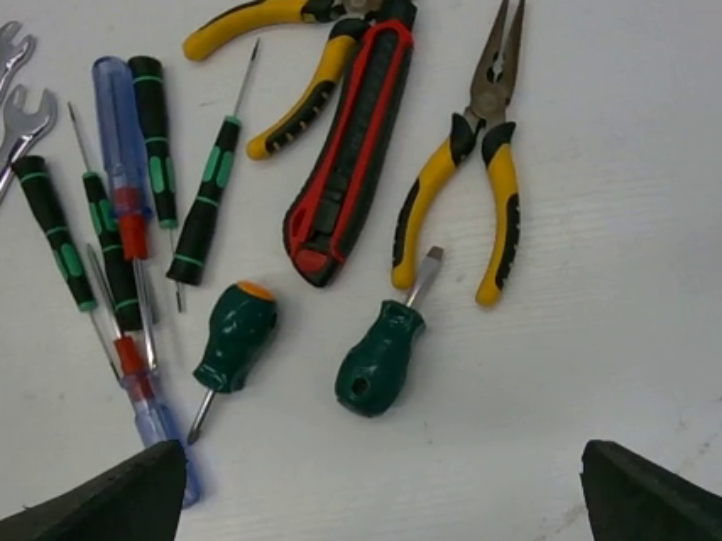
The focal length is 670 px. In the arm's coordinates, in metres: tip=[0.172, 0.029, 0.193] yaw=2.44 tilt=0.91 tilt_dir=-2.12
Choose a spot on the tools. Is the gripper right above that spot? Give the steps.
Tools: at (376, 366)
Where the gripper would land: (460, 421)
Error right in the image ≈ -0.039 m
Error up in the image ≈ 0.029 m
Image right, in the arm's axes = (cos(yaw), sin(yaw)) = (cos(2.44), sin(2.44)) = (-0.764, 0.645)
Image up, in the arm's axes = (-sin(yaw), cos(yaw)) = (-0.645, -0.764)
Move = error right × image right + error up × image up = -0.039 × (-0.764, 0.645) + 0.029 × (-0.645, -0.764) = (0.011, -0.047) m
Target = tip + move = (0.172, 0.029) + (0.011, -0.047) = (0.183, -0.018) m
Distance to move = √(0.011² + (-0.047)²) = 0.048 m
Lined up (within 0.02 m)? 0.048 ≥ 0.02, so no
